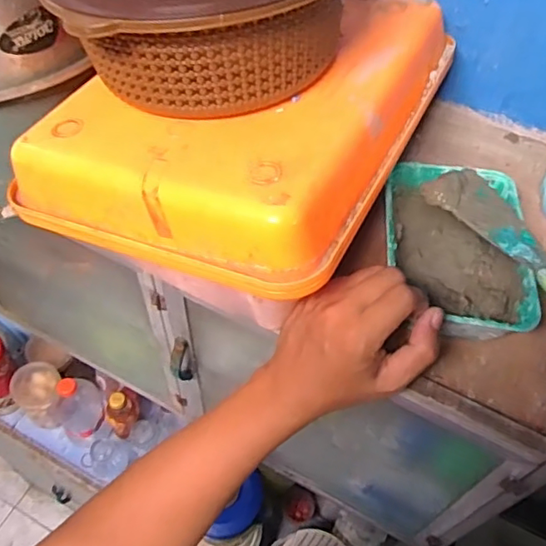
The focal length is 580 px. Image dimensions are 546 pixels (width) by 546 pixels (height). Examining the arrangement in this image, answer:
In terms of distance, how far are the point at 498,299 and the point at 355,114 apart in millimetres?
191

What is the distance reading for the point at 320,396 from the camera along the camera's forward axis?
1.357ft

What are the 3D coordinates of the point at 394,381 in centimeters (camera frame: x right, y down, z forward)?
(8.5, 7.6, 40.4)

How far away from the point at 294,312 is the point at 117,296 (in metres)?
0.267

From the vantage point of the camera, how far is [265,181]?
1.183 ft

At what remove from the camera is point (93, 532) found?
42.5 centimetres

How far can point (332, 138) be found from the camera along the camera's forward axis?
0.382m

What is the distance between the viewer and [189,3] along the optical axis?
34.0cm

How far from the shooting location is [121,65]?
39.0 cm

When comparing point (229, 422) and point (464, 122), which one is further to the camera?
point (464, 122)

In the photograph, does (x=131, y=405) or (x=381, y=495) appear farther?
(x=131, y=405)

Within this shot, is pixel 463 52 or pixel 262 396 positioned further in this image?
pixel 463 52

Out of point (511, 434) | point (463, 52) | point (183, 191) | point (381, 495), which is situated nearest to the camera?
point (183, 191)

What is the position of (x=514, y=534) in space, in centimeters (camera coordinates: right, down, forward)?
(47.4, 51.3, 113.4)

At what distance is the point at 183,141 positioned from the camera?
1.325ft

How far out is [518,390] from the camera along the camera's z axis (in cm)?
44.9

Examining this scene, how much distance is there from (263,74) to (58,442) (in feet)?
3.290

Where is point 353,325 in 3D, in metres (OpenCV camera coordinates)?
(0.053, 0.035, 0.380)

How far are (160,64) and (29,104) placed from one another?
159mm

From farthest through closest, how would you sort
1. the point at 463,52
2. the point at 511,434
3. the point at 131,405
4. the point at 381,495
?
the point at 131,405 → the point at 381,495 → the point at 463,52 → the point at 511,434

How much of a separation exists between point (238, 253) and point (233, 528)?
2.207 feet

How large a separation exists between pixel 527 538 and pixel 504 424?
2.901 ft

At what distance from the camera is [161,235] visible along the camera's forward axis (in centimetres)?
38.9
